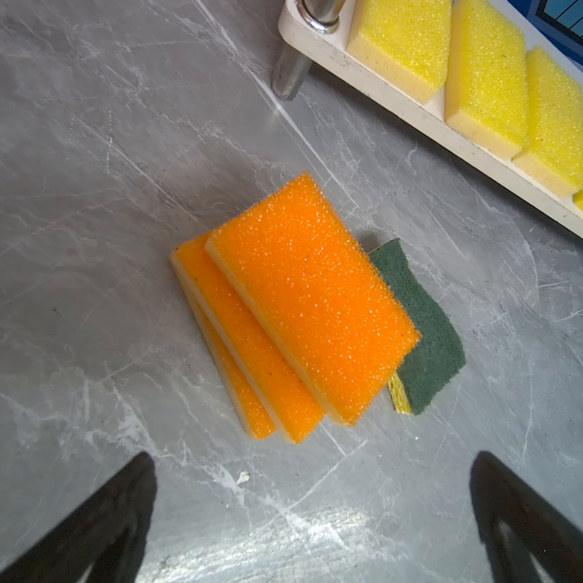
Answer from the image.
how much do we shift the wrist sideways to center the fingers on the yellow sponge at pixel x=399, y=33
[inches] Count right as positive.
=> 2.3
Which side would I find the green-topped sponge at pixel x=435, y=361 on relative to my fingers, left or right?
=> right
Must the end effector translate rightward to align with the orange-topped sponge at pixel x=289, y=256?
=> no
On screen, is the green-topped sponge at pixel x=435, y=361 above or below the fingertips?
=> above
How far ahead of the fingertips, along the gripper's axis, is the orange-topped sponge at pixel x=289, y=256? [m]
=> 0.097
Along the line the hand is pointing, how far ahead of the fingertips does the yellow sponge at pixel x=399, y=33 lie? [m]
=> 0.199
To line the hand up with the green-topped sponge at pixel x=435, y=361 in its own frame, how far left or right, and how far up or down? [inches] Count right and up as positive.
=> [3.7, -2.8]
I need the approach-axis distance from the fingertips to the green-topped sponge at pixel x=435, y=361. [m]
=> 0.136
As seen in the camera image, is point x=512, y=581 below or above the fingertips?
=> below
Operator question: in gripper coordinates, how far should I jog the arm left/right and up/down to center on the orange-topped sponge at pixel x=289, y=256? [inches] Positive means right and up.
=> [-0.4, 1.0]
